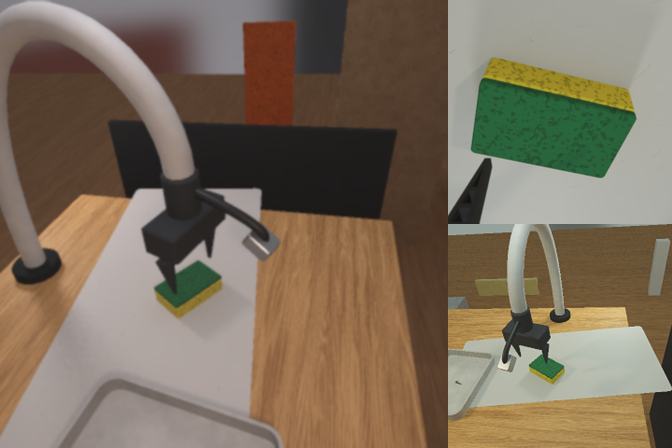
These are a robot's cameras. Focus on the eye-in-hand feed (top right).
**aim check on the sponge, tolerance 0.4 in**
no

**Where along the depth axis is the sponge, counting from the camera (inches)?**
roughly 7.4 in

